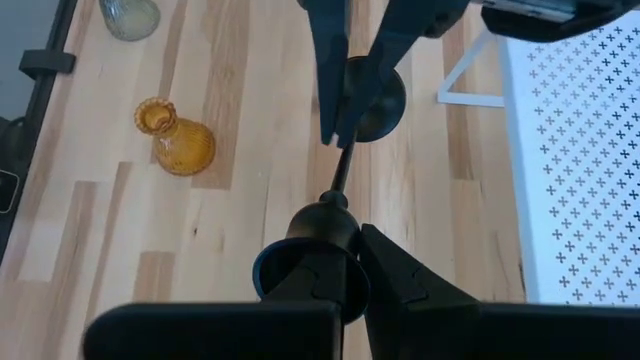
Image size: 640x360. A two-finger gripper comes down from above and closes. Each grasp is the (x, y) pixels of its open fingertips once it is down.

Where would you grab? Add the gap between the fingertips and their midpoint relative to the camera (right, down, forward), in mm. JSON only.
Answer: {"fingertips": [[123, 137], [207, 117]], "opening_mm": 83, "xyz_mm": [-154, -55, 322]}

